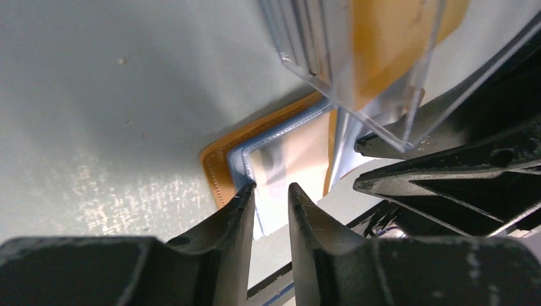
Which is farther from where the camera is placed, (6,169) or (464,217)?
(464,217)

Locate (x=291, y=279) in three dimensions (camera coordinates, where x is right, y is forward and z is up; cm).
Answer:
(2.5, 35.9, -16.6)

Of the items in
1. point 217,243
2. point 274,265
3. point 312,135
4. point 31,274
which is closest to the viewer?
point 31,274

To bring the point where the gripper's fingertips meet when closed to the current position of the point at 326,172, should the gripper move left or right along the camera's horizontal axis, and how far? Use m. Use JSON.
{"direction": "right", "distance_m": 0.039}

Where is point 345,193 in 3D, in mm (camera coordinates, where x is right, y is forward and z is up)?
(76, 287, -42)

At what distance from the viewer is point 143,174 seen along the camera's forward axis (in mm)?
109

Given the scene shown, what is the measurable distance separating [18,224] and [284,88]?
0.111m

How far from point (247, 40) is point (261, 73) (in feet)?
0.056

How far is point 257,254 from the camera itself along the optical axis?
0.777 ft

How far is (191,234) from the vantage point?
80 millimetres

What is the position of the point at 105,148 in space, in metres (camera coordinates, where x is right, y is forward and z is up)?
(-0.057, 0.092, 0.002)

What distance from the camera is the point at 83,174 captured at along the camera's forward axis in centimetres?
9.3

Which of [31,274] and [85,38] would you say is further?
[85,38]

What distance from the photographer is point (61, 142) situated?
0.270 feet

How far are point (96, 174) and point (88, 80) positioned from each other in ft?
0.117

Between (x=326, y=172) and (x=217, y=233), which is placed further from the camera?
(x=326, y=172)

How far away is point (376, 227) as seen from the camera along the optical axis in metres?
0.452

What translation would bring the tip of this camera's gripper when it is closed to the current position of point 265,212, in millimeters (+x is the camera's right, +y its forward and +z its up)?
(-3, 27, -19)

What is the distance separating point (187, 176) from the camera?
0.125m

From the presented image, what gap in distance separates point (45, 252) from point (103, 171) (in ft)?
0.237

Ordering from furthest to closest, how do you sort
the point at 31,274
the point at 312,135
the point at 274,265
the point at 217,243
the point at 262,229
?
the point at 274,265 → the point at 262,229 → the point at 312,135 → the point at 217,243 → the point at 31,274

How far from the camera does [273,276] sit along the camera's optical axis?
30.7 cm

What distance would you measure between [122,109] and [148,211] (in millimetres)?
54

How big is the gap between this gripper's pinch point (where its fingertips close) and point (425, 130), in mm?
105

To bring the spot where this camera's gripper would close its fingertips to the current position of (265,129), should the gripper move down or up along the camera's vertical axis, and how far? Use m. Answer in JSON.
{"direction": "up", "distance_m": 0.031}

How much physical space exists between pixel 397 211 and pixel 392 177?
36.4cm

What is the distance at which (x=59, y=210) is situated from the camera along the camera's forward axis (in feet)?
0.314
